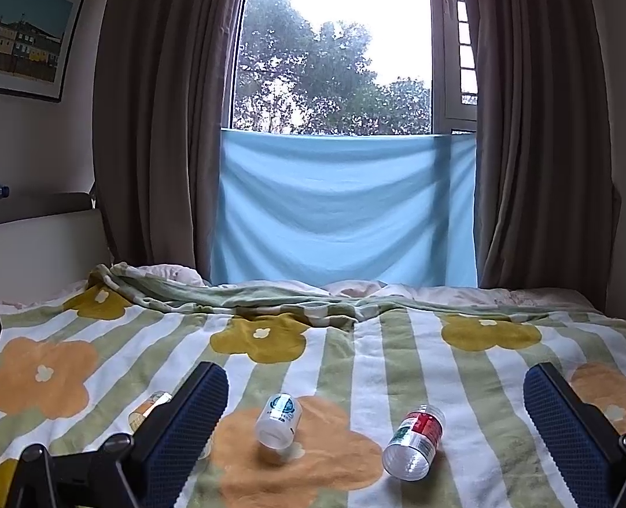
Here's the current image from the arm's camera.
greater camera distance (the point at column 484, row 507, the point at column 606, row 287) = the point at column 606, row 287
the point at column 595, row 267 / the point at column 606, row 287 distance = 9.6 cm
farther from camera (the point at column 595, row 267 vs the point at column 71, row 326) = the point at column 595, row 267
the point at column 551, row 146 depth value = 106.2 cm
more distant: the point at column 130, row 425 or the point at column 576, row 172 = the point at column 576, row 172
distance the point at column 576, row 172 to the point at column 71, row 326 = 175.2 cm
